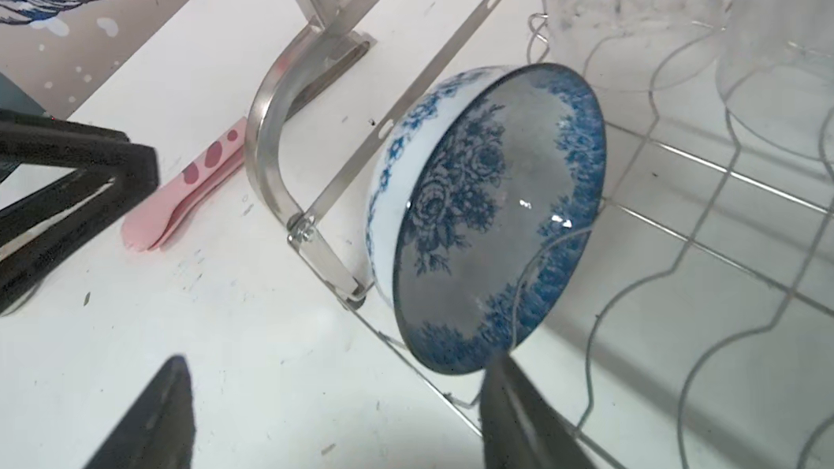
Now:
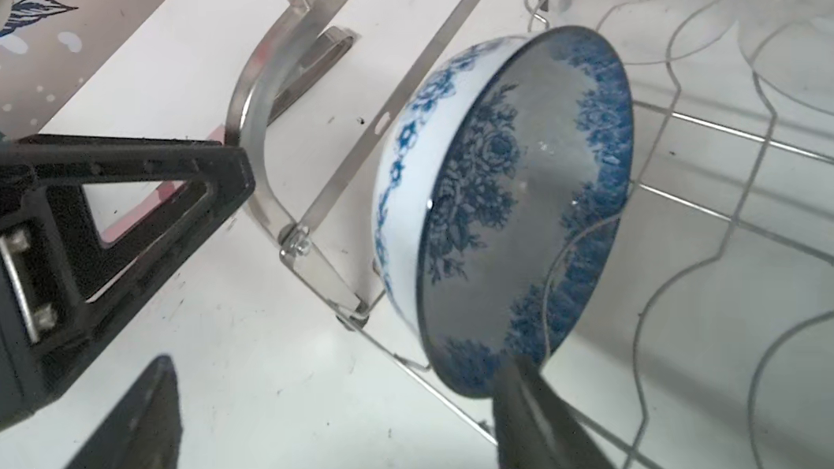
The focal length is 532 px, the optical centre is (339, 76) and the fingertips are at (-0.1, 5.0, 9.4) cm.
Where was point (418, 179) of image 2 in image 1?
[400, 187]
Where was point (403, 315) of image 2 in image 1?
[386, 299]
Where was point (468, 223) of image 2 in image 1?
[455, 224]
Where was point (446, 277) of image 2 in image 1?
[431, 270]
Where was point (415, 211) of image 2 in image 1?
[395, 214]
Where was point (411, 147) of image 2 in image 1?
[397, 159]
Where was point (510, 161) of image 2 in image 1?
[497, 172]
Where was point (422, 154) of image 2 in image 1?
[405, 166]
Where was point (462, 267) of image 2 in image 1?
[446, 262]
